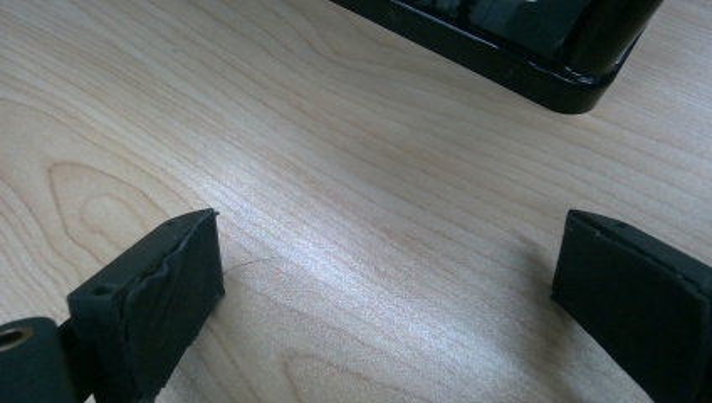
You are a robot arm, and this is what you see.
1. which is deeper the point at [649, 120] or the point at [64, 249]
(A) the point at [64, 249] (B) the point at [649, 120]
(B)
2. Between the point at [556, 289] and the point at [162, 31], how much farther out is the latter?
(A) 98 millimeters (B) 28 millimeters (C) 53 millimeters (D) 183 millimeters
(C)
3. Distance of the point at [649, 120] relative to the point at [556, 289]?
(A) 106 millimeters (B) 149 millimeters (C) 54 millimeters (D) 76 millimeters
(D)
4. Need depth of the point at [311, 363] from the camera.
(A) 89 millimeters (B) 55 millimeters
(A)
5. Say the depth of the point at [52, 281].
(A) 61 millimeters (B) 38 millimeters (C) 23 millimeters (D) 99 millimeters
(D)
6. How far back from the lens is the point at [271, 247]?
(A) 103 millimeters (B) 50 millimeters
(A)
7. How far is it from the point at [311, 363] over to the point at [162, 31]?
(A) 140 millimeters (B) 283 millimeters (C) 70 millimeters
(A)
